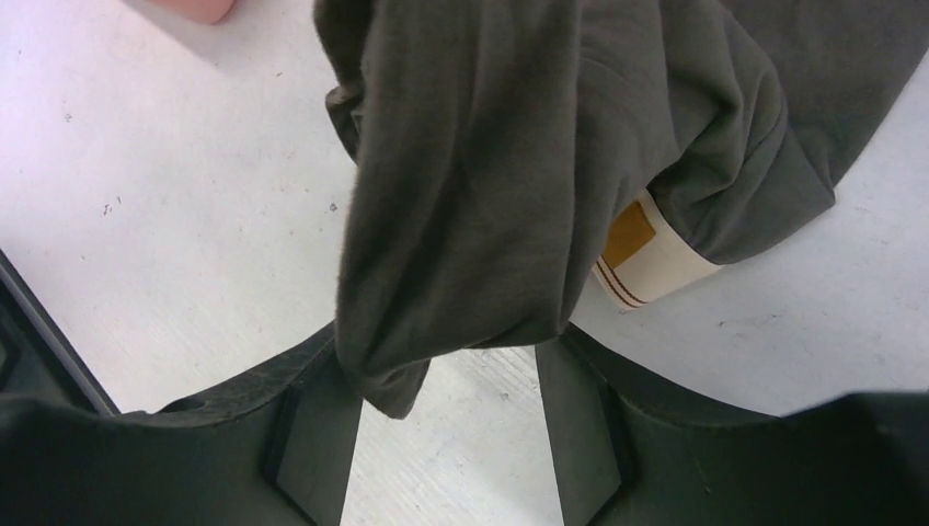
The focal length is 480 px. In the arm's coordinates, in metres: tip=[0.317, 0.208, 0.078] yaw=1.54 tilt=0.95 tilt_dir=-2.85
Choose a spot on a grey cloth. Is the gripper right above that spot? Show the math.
Grey cloth: at (520, 109)
Spot straight below the gripper: (518, 304)
Offset right in the image ≈ 0.039 m
Offset up in the image ≈ 0.044 m
Image right, in the arm's axes = (cos(yaw), sin(yaw)) = (cos(1.54), sin(1.54)) = (0.031, 1.000)
Image up, in the arm's axes = (-sin(yaw), cos(yaw)) = (-1.000, 0.031)
Move = offset right * image right + offset up * image up = 0.039 * (0.031, 1.000) + 0.044 * (-1.000, 0.031) = (-0.043, 0.040) m
Goal = tip + move = (0.317, 0.208) + (-0.043, 0.040) = (0.274, 0.248) m
Distance to move = sqrt((-0.043)^2 + 0.040^2) = 0.059 m
Lined up (within 0.02 m)? 0.059 >= 0.02, so no
